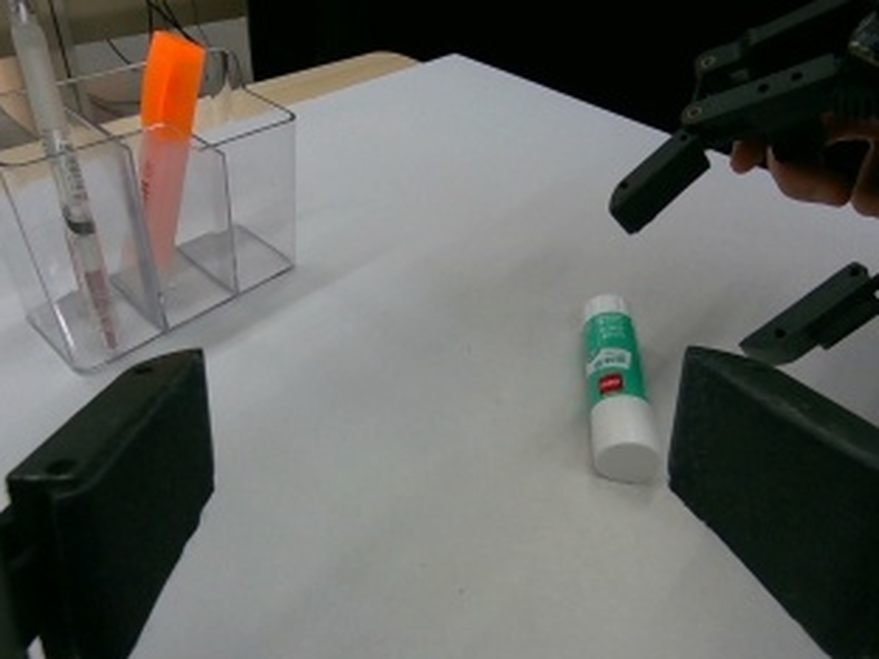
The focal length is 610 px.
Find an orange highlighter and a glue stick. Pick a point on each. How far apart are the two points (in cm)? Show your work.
Orange highlighter: pixel (176, 54), depth ≈ 25.3 cm
Glue stick: pixel (624, 440), depth ≈ 23.9 cm
Difference across the image ≈ 24.0 cm
Depth difference = 25.3 − 23.9 = 1.4 cm
Total distance = √(difference across the image² + depth difference²) = √(24.0² + 1.4²) = 24.0 cm
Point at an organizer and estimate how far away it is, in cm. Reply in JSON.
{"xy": [97, 311], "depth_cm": 25.6}
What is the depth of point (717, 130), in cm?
23.1
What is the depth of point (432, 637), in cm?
20.1
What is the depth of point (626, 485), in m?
0.25
